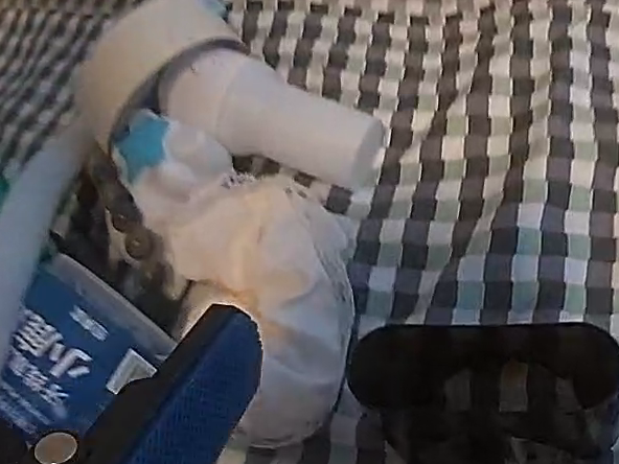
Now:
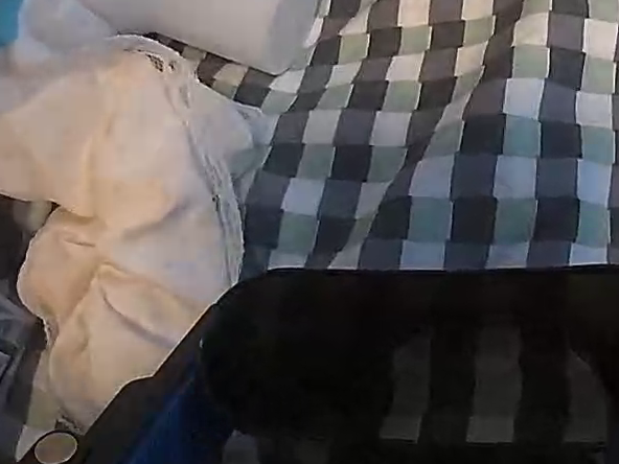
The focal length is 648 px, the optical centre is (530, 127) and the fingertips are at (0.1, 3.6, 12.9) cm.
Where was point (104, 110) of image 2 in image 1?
[253, 223]
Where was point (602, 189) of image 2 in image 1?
[581, 276]
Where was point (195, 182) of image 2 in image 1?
[321, 271]
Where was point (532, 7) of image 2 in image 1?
[536, 151]
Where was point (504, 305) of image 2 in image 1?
[519, 346]
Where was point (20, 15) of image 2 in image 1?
[164, 143]
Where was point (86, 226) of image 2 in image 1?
[238, 296]
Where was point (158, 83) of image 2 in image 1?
[290, 206]
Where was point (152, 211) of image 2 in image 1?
[297, 290]
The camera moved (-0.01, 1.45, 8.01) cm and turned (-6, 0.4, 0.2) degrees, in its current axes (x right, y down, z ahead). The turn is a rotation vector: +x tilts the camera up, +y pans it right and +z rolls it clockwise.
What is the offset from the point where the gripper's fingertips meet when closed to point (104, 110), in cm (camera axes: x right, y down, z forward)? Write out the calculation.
Same point in image 1: (253, 223)
Lens distortion: too large to triangulate
Depth by eye ≈ 11.2 cm
Right of the camera ≈ -8.8 cm
Down from the camera ≈ -0.4 cm
From the fingertips = (right, down, depth) - fingertips = (-8.8, -0.4, 11.2) - (0.1, 3.6, 12.9) = (-8.9, -4.0, -1.7) cm
Would closing now pinch that exact spot? no
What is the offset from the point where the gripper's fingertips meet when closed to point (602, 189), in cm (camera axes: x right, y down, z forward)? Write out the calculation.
Same point in image 1: (581, 276)
Lens distortion: small
Without the rotation = (581, 276) rotated by (6, -0.4, -0.2) degrees = (576, 206)
Disparity in x = 576 - 602 = -26 px
Pixels from centre = 576 - 530 = 46 px
Depth = (focal length * move right - pixels from centre * move ahead) / disparity = (648 * (-0.01) - 46 * 8.01) / (-26) = (-6.48 - 368.46) / (-26) = -374.94 / (-26) = 14.4 cm
Right of the camera = (x - centre x) * depth / focal length = (602 - 530) * 14.4 / 648 = 1.6 cm
Down from the camera = (y - centre y) * depth / focal length = (189 - 127) * 14.4 / 648 = 1.4 cm
From the fingertips = (right, down, depth) - fingertips = (1.6, 1.4, 14.4) - (0.1, 3.6, 12.9) = (1.5, -2.2, 1.5) cm
Would closing now pinch that exact spot? no
